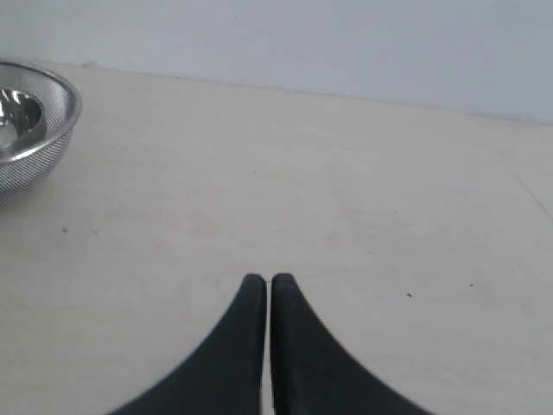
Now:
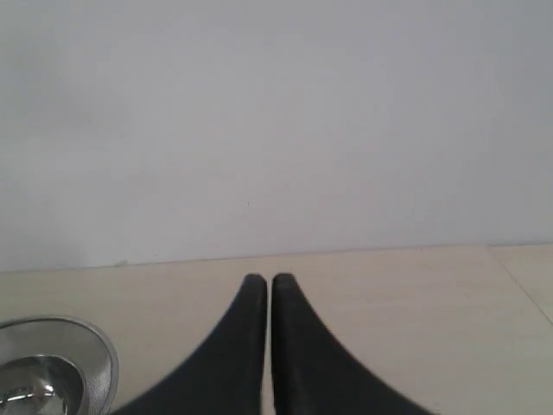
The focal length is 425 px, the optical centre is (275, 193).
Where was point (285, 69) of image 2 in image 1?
out of view
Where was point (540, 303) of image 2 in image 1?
[502, 156]
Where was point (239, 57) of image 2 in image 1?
out of view
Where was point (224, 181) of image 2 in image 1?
out of view
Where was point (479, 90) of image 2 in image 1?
out of view
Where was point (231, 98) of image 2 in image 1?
out of view
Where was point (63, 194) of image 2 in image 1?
out of view
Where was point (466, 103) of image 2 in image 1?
out of view
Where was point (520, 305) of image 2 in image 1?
[483, 155]
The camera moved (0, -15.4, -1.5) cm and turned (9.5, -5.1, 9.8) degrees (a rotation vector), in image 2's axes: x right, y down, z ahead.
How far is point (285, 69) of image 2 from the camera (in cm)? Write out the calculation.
In image 1: out of view, so can't triangulate
Estimated depth ≈ 54.5 cm
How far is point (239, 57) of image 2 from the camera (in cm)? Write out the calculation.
In image 1: out of view, so can't triangulate
Estimated depth ≈ 53.5 cm
